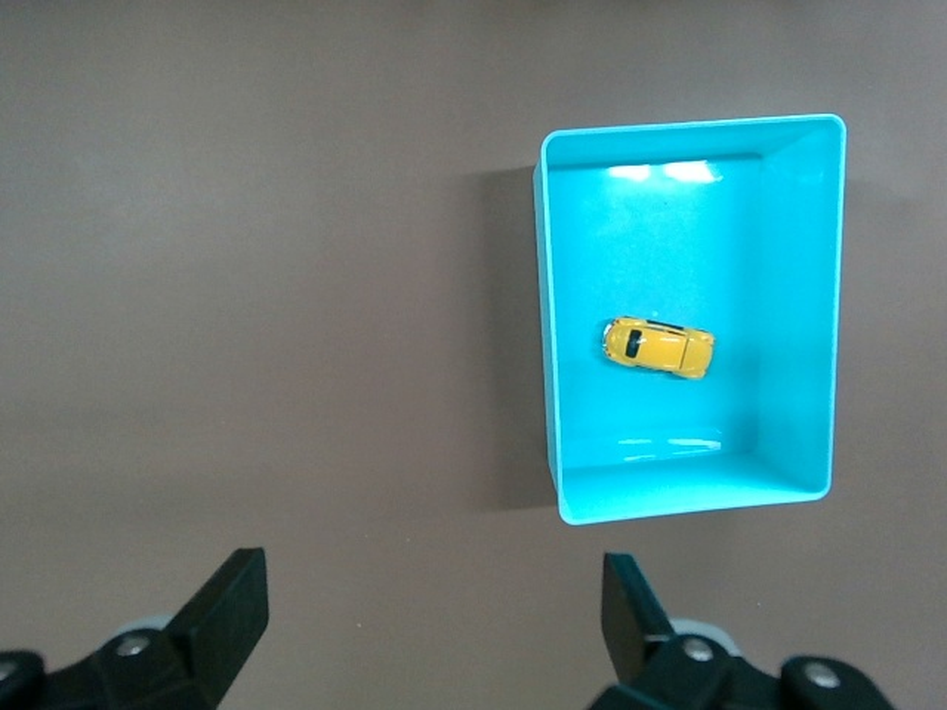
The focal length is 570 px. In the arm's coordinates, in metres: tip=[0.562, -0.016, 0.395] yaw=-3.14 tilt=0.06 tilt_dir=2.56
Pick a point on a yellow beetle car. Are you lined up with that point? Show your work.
Yellow beetle car: pixel (637, 340)
Spot straight below the gripper: (442, 359)
Error right in the picture ≈ 0.179 m
Error up in the picture ≈ 0.020 m
Picture right, in the arm's axes = (cos(yaw), sin(yaw)) = (cos(-3.14), sin(-3.14)) = (-1.000, -0.002)
Picture up, in the arm's axes = (-sin(yaw), cos(yaw)) = (0.002, -1.000)
Move = error right × picture right + error up × picture up = 0.179 × (-1.000, -0.002) + 0.020 × (0.002, -1.000) = (-0.179, -0.020) m
Goal = tip + move = (0.562, -0.016) + (-0.179, -0.020) = (0.383, -0.036) m
Length of the move = √((-0.179)² + (-0.020)²) = 0.180 m
Lined up (within 0.02 m)? 0.180 ≥ 0.02, so no
